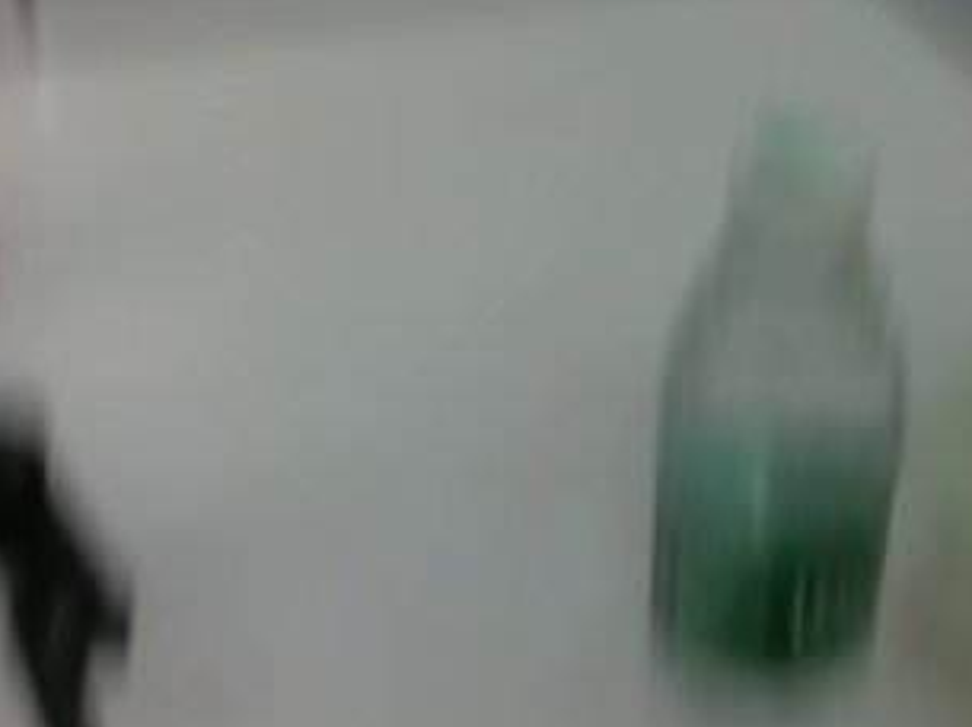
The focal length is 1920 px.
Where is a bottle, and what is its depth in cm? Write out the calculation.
Pixel: (782, 403)
Edges: (663, 382), (904, 404)
Span in pixels = √((904 − 663)² + (404 − 382)²) = 242 px
Physical span ≈ 5.8 cm
Depth = focal length × physical span ÷ span in pixels = 1920 × 5.8 ÷ 242 = 46.0 cm
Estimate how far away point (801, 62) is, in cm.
78.7
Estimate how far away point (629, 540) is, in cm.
54.8
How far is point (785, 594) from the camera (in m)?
0.48
